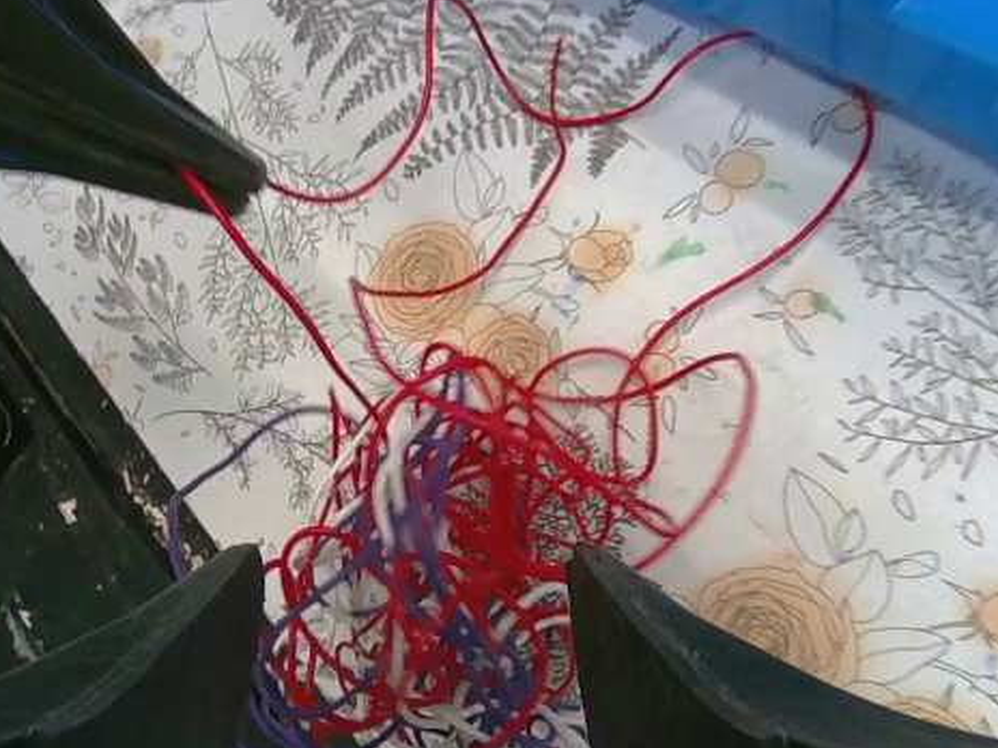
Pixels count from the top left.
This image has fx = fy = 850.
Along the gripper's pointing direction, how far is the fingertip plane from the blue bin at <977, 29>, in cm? 9 cm
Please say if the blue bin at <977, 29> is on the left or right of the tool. right
